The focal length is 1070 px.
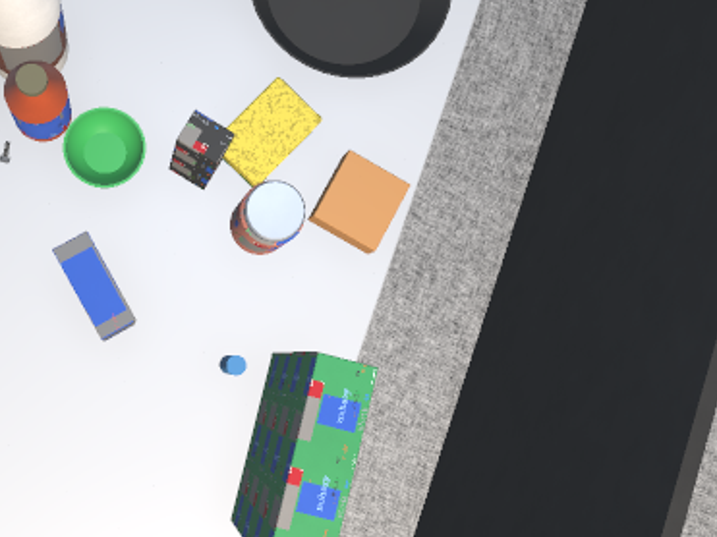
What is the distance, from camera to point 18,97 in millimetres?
1032

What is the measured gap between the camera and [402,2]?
126.1 centimetres

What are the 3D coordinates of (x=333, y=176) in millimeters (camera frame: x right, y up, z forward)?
(-29, 104, 1206)

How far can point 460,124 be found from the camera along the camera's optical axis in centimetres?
196.1

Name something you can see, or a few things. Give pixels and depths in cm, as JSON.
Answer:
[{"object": "sponge", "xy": [269, 132], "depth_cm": 119.0}]

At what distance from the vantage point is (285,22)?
4.028ft

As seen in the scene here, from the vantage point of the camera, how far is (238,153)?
1.181 m

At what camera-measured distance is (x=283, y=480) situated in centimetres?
92.9

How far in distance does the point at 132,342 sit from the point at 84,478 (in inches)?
5.98

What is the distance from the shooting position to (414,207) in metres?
1.930

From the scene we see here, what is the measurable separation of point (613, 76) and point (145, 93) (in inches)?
34.13

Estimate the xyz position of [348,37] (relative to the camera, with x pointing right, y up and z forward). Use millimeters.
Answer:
(-11, 271, 1243)

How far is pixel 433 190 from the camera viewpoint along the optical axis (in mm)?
1940
